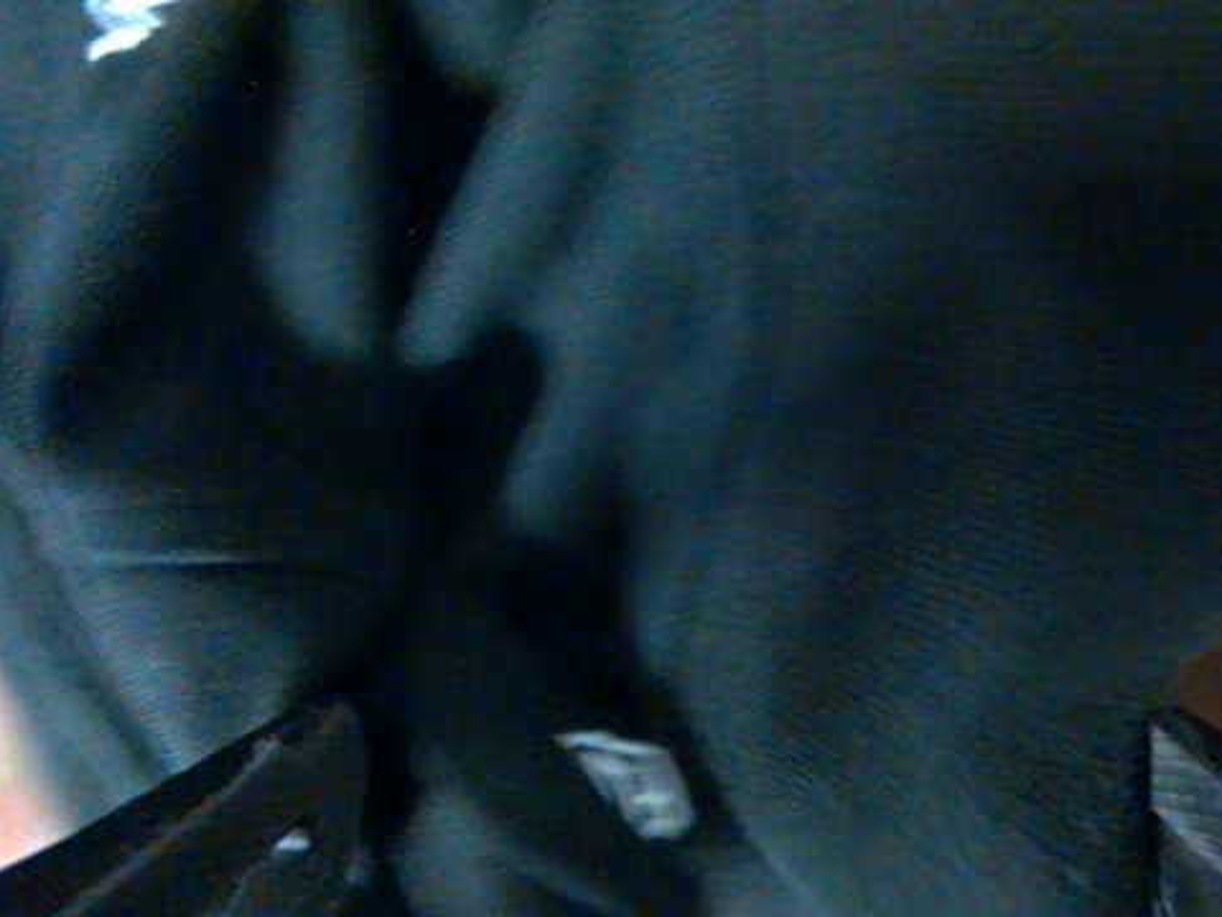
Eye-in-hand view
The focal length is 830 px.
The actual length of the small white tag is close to 19 mm.
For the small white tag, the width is 10 mm.
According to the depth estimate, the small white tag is 109 mm from the camera.
